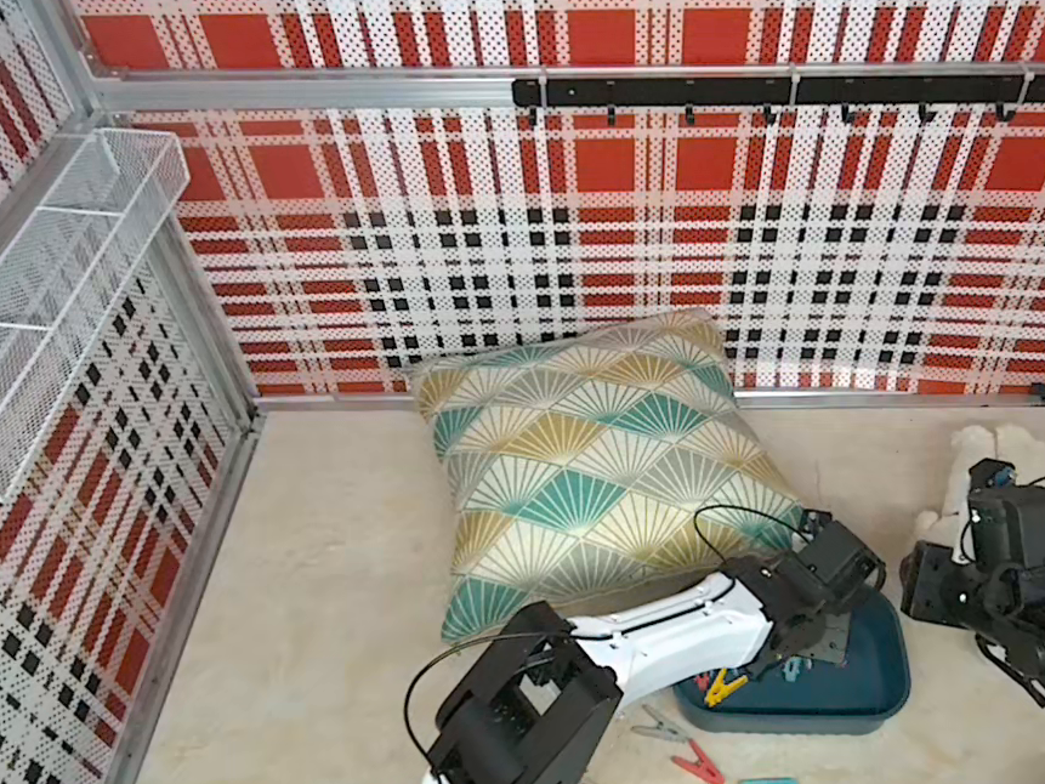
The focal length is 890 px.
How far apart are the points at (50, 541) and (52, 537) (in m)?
0.005
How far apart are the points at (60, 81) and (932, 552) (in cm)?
95.7
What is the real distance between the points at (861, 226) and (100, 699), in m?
1.025
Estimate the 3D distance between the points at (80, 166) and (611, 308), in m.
0.614
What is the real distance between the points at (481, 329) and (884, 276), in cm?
54.1
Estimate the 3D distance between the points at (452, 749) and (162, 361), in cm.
75.4
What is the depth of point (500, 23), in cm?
88.8
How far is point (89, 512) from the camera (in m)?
0.940
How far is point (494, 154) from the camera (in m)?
1.002
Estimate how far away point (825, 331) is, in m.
1.229
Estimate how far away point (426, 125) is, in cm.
96.7
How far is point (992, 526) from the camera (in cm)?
66.0
